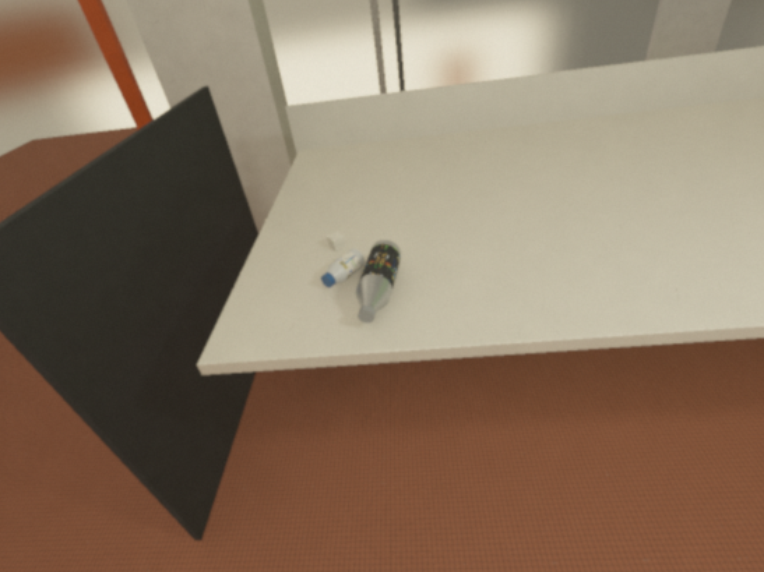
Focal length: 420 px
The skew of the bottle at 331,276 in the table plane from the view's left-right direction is 53 degrees.
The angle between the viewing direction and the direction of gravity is 53 degrees.
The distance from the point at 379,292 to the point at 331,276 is 13 cm.
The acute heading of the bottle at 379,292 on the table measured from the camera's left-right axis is 79 degrees.
